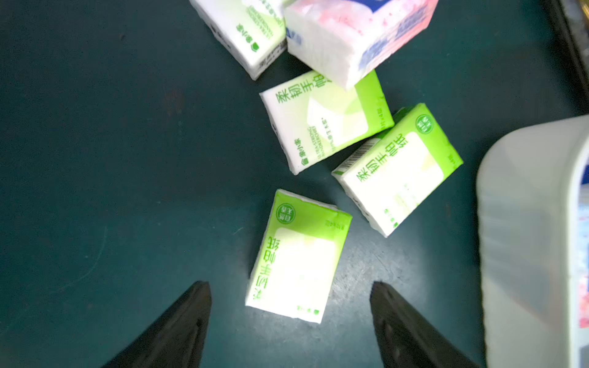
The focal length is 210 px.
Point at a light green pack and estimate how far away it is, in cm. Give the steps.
Pixel: (307, 228)
Edge pixels: (260, 246), (335, 268)
Span in pixels = sqrt((335 - 260)**2 + (268 - 246)**2) = 78 px
Actual span ~ 5.1 cm
Distance = focal length * actual span / span in pixels = 210 * 5.1 / 78 = 13.7 cm
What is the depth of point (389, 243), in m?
0.166
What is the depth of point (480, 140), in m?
0.166
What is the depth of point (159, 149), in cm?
14.4
